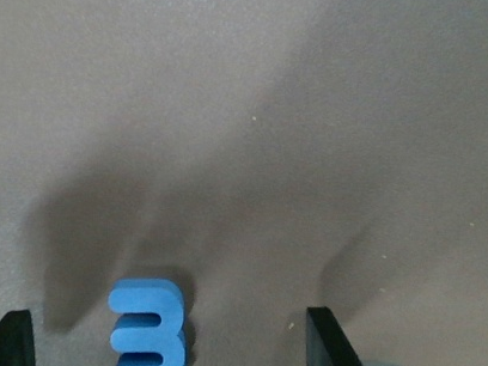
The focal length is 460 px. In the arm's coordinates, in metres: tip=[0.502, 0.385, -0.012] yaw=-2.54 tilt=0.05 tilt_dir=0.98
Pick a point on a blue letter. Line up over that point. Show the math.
Blue letter: pixel (148, 333)
Spot straight below the gripper: (170, 315)
Error right in the picture ≈ -0.005 m
Error up in the picture ≈ 0.001 m
Picture right, in the arm's axes = (cos(yaw), sin(yaw)) = (cos(-2.54), sin(-2.54)) = (-0.824, -0.566)
Picture up, in the arm's axes = (-sin(yaw), cos(yaw)) = (0.566, -0.824)
Move = error right × picture right + error up × picture up = -0.005 × (-0.824, -0.566) + 0.001 × (0.566, -0.824) = (0.005, 0.002) m
Target = tip + move = (0.502, 0.385) + (0.005, 0.002) = (0.507, 0.387) m
Distance to move = √(0.005² + 0.002²) = 0.005 m
Lined up already (within 0.02 m)? 0.005 < 0.02, so yes
